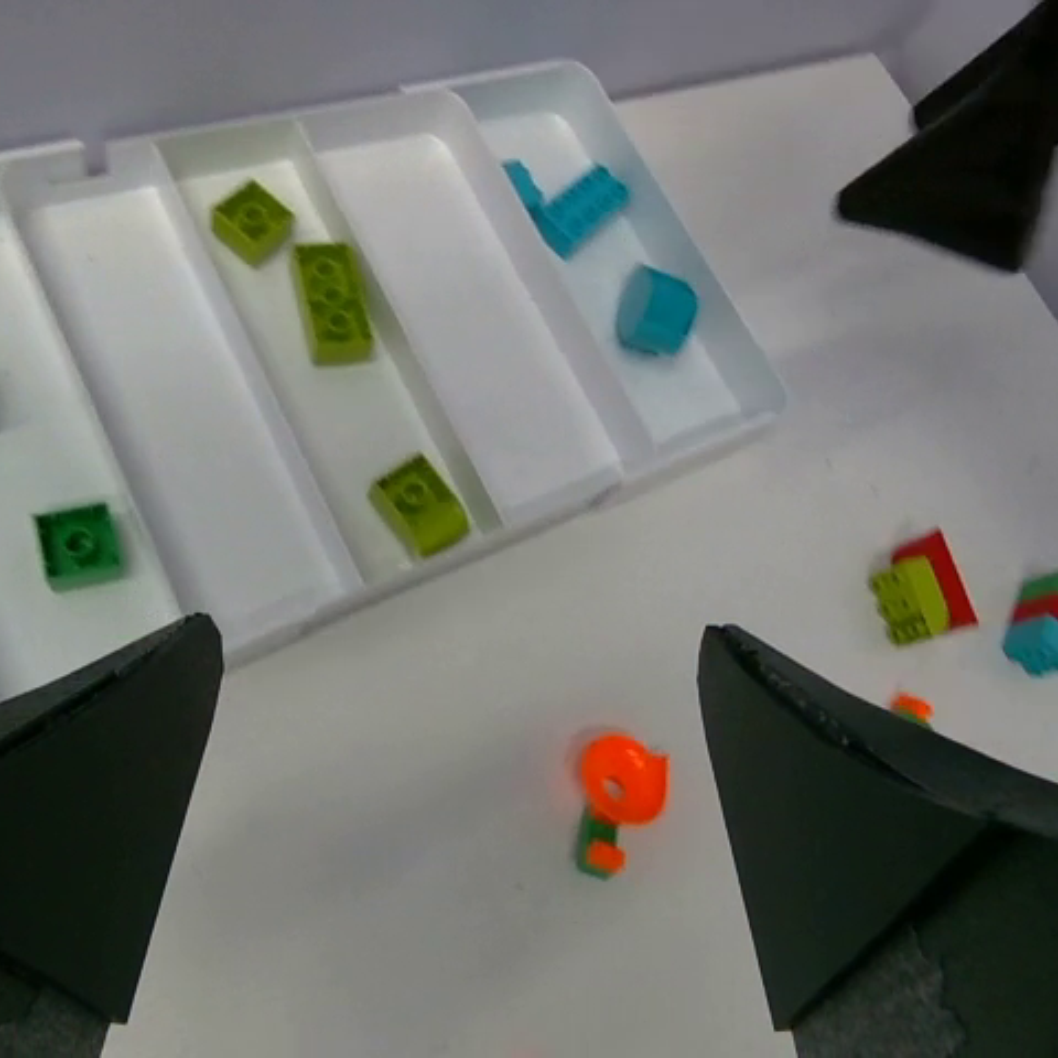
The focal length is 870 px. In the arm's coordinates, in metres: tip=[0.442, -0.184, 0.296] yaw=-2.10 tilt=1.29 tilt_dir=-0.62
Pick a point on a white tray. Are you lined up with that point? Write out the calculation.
White tray: pixel (89, 307)
Spot straight below the gripper: (302, 793)
Error right in the image ≈ -0.131 m
Error up in the image ≈ 0.232 m
Image right, in the arm's axes = (cos(yaw), sin(yaw)) = (cos(-2.10), sin(-2.10)) = (-0.505, -0.863)
Image up, in the arm's axes = (-sin(yaw), cos(yaw)) = (0.863, -0.505)
Move = error right × image right + error up × image up = -0.131 × (-0.505, -0.863) + 0.232 × (0.863, -0.505) = (0.266, -0.004) m
Target = tip + move = (0.442, -0.184) + (0.266, -0.004) = (0.708, -0.188) m
Length of the move = √(0.266² + (-0.004)²) = 0.266 m
Lined up (within 0.02 m)? 0.266 ≥ 0.02, so no
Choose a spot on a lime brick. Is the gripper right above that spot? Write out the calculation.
Lime brick: pixel (252, 221)
Spot straight below the gripper: (302, 793)
Error right in the image ≈ -0.057 m
Error up in the image ≈ 0.290 m
Image right, in the arm's axes = (cos(yaw), sin(yaw)) = (cos(-2.10), sin(-2.10)) = (-0.505, -0.863)
Image up, in the arm's axes = (-sin(yaw), cos(yaw)) = (0.863, -0.505)
Move = error right × image right + error up × image up = -0.057 × (-0.505, -0.863) + 0.290 × (0.863, -0.505) = (0.279, -0.097) m
Target = tip + move = (0.442, -0.184) + (0.279, -0.097) = (0.721, -0.281) m
Length of the move = √(0.279² + (-0.097)²) = 0.295 m
Lined up (within 0.02 m)? 0.295 ≥ 0.02, so no
